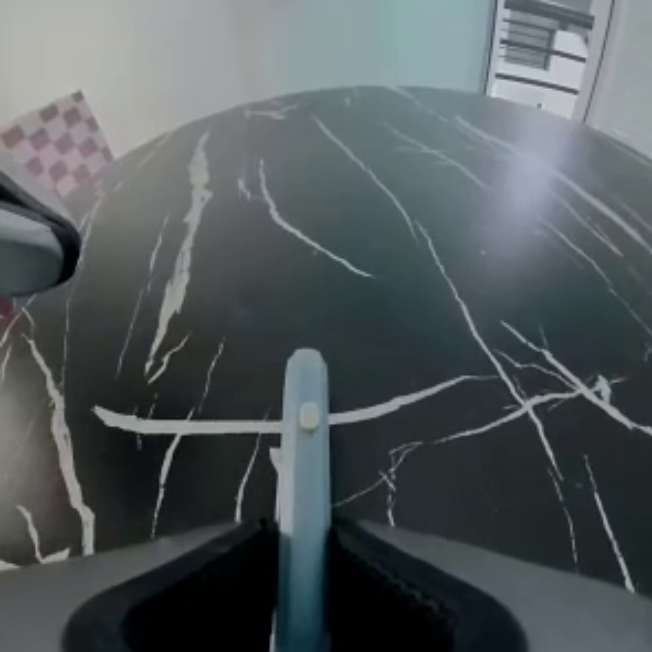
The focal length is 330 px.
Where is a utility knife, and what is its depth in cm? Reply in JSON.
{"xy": [301, 511], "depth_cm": 10.0}
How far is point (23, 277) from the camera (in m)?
0.091
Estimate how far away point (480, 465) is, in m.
0.119
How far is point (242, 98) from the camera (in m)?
1.334
